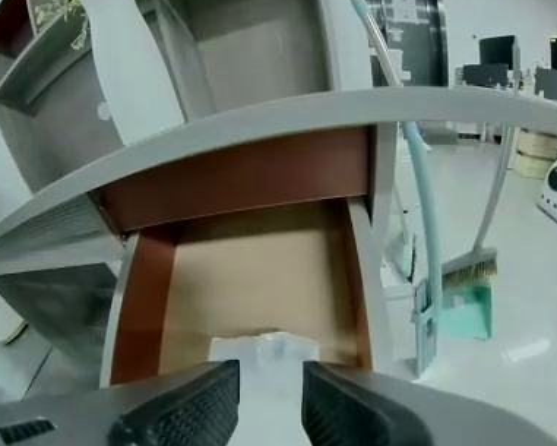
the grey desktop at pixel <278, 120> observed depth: 7.8 centimetres
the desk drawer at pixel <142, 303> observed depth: 16.1 centimetres
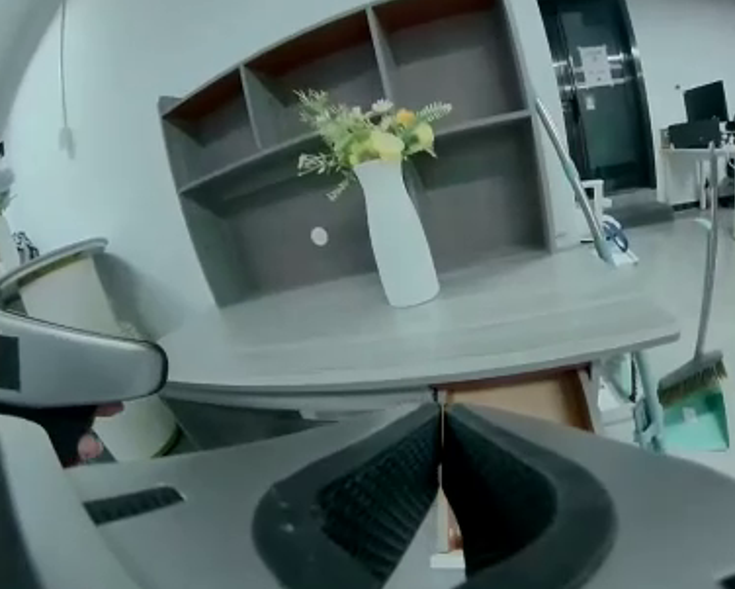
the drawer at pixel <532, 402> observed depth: 35.8 centimetres
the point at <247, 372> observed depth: 45.0 centimetres
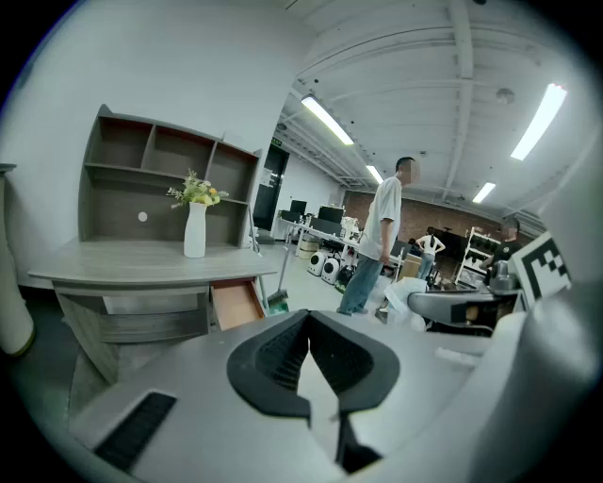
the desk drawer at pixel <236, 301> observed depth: 56.7 centimetres
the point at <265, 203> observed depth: 401.9 centimetres
